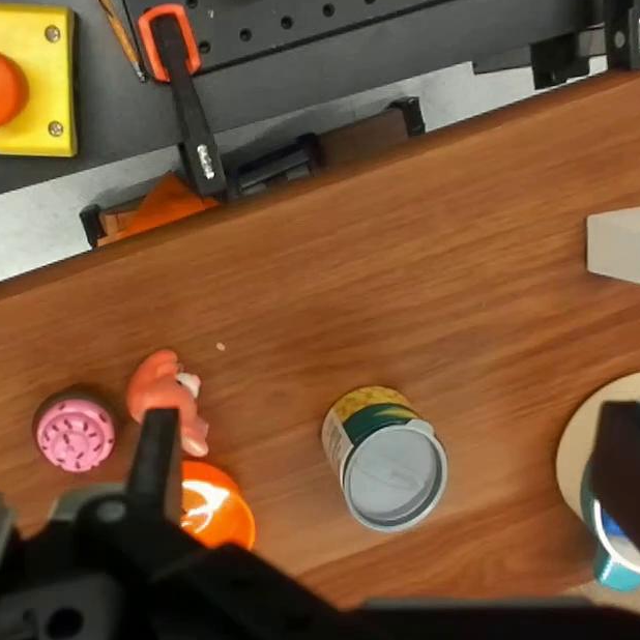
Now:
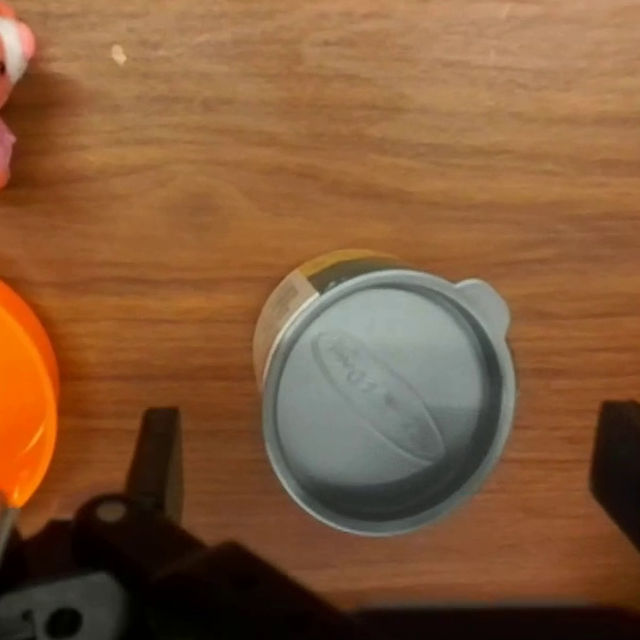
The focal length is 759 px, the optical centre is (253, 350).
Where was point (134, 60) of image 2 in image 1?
[227, 347]
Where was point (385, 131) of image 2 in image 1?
[351, 335]
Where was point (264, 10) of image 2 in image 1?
[279, 305]
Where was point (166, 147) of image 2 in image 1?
[253, 377]
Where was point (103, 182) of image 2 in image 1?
[229, 402]
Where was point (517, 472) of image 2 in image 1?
[464, 457]
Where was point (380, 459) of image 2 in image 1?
[396, 496]
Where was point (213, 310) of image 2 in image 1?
[297, 437]
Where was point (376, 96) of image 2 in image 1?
[342, 322]
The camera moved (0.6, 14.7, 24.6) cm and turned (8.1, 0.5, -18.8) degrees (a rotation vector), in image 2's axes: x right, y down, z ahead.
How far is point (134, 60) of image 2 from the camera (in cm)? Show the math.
Match in image 1: (227, 347)
Lens distortion: small
With the camera's turn undone = (227, 347) rotated by (-8.1, -0.5, 18.8) degrees = (205, 444)
Disparity in y = 444 - 60 = 384 px
Pixels from centre = 444 - 350 = 94 px
Depth = (focal length * move down - pixels from centre * move ahead) / disparity = (759 * 14.7 - 94 * 24.6) / 384 = (11157.3 - 2312.4) / 384 = 8844.9 / 384 = 23.0 cm
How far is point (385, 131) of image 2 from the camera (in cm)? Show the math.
Match in image 1: (351, 335)
Lens distortion: small
With the camera's turn undone = (351, 335) rotated by (-8.1, -0.5, 18.8) degrees = (327, 473)
Disparity in y = 473 - 131 = 342 px
Pixels from centre = 473 - 350 = 123 px
Depth = (focal length * move down - pixels from centre * move ahead) / disparity = (759 * 14.7 - 123 * 24.6) / 342 = (11157.3 - 3025.8) / 342 = 8131.5 / 342 = 23.8 cm
